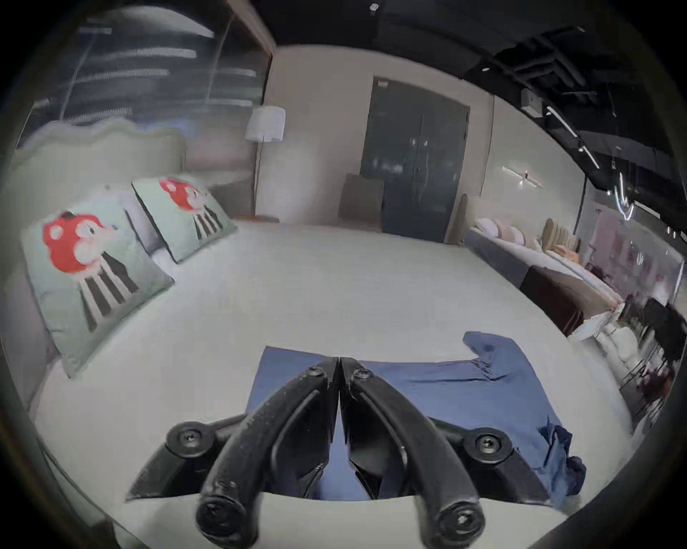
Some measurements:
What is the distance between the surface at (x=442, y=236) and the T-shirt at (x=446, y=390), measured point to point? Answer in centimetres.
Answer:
298.3 cm.
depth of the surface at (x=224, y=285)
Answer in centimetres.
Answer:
50.7 cm.
